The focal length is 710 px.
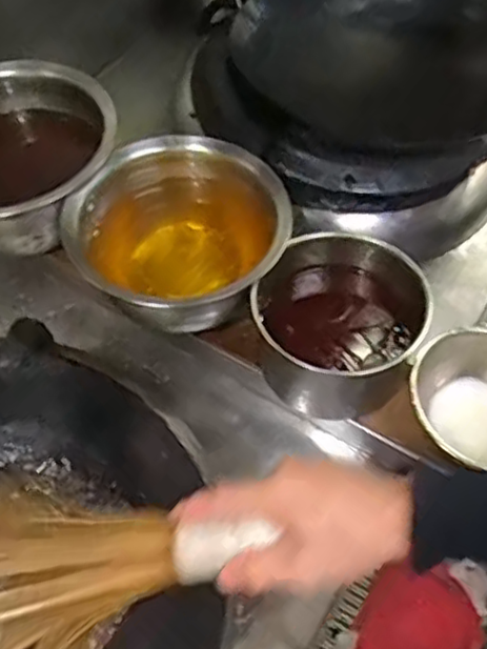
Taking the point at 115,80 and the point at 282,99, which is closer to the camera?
the point at 282,99

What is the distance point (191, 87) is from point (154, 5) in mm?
253

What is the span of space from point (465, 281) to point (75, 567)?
27.22 inches

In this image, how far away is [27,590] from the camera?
56.6 cm

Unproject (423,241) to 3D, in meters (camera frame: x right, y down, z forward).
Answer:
(0.263, -0.121, 1.027)

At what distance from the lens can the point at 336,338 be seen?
0.856m

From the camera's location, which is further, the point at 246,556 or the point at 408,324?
the point at 408,324

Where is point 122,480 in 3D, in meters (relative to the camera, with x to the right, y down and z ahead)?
(-0.129, 0.166, 0.775)

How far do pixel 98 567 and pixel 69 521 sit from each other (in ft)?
0.150

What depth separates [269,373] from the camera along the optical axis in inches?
33.81

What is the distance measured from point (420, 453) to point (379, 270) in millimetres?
220

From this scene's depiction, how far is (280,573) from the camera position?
0.503m

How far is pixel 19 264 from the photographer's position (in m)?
0.985

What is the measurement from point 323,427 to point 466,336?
21.2 centimetres

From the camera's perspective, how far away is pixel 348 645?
2.352 feet

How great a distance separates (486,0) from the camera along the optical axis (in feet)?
3.347

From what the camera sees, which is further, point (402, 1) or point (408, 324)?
point (402, 1)

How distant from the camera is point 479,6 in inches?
40.95

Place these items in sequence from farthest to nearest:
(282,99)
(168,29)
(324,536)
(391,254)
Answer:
(168,29) → (282,99) → (391,254) → (324,536)

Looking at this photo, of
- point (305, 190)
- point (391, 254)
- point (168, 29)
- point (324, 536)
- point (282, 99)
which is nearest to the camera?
point (324, 536)

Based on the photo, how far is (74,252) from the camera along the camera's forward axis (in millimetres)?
825

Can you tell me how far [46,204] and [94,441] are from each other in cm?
31.3

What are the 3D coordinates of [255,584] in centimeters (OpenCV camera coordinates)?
(0.8, 18.2, 51.0)
